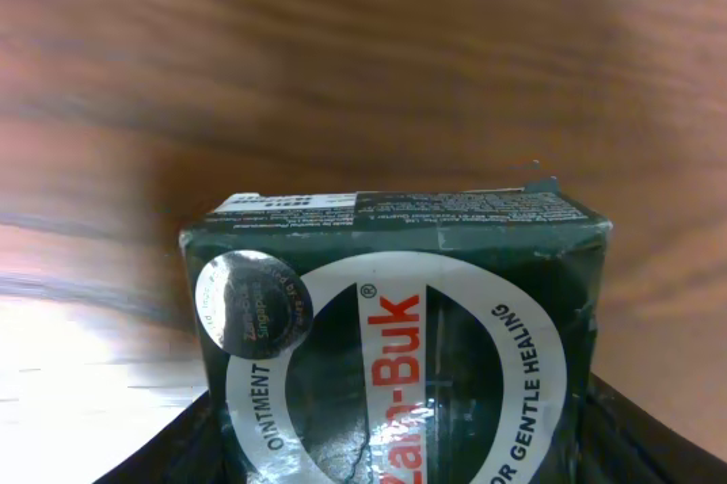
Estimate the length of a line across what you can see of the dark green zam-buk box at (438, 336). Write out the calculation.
Real size ≈ 6.0 cm
Edge pixels: (200, 336), (594, 336)
Size in pixels = 594 - 200 = 394 px
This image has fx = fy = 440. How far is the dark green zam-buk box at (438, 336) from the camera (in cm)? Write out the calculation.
Distance = focal length · real size / size in pixels = 440 · 6.0 / 394 = 6.7 cm
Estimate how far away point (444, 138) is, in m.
0.130
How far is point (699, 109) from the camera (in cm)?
17.3
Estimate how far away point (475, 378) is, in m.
0.069
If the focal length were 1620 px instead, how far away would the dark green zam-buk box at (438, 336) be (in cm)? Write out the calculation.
Distance = focal length · real size / size in pixels = 1620 · 6.0 / 394 = 24.7 cm
